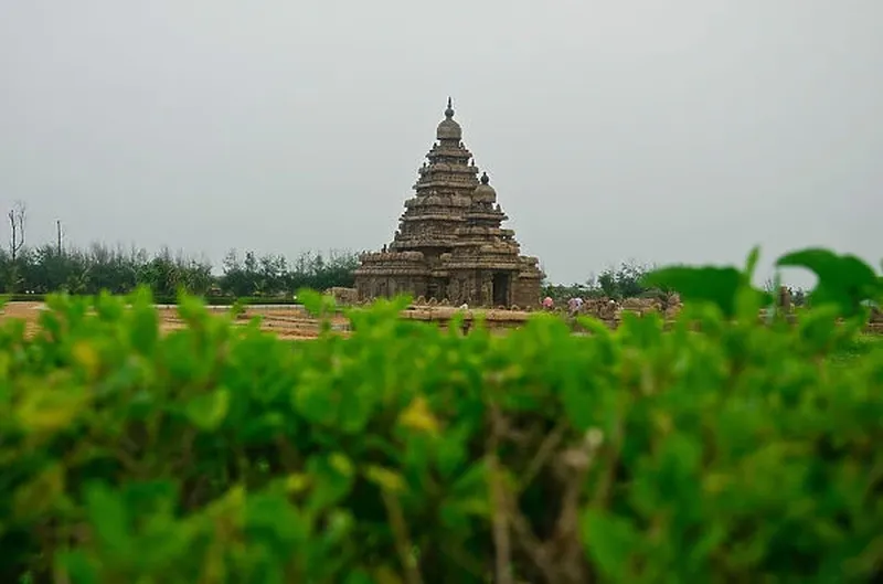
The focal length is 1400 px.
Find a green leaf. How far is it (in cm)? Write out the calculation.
Position in the image: (108, 519)
Edge pixels: (94, 484), (124, 556)
Span in the image = sqrt((124 - 94)**2 + (556 - 484)**2) = 78 px
Real span ~ 4.5 cm
Depth = focal length * real span / span in the image = 1400 * 4.5 / 78 = 80.8 cm
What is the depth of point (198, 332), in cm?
82.7
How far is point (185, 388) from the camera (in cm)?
82.2
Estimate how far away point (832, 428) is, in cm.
81.6
